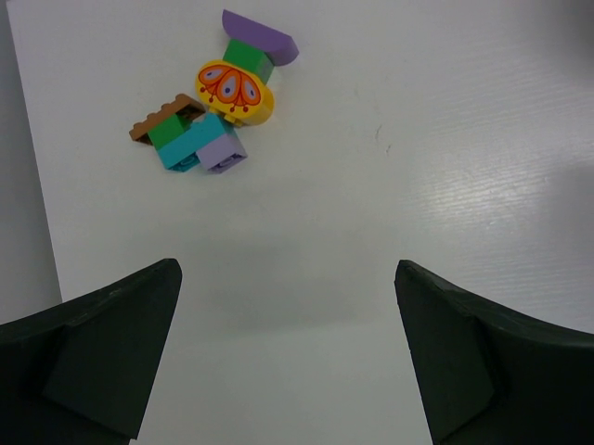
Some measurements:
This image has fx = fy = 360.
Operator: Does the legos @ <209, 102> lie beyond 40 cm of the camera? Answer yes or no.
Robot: no
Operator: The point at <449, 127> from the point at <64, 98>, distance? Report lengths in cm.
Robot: 37.6 cm
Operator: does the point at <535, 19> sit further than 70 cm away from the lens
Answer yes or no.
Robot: no
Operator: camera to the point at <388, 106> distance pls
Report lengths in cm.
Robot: 30.3 cm
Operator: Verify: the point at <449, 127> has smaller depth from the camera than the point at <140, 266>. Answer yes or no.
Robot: yes
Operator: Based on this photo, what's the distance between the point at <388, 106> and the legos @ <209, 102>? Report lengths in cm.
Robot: 15.0 cm
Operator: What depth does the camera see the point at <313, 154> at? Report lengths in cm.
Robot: 31.9 cm
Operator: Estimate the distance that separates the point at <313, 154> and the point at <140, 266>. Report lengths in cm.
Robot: 20.5 cm
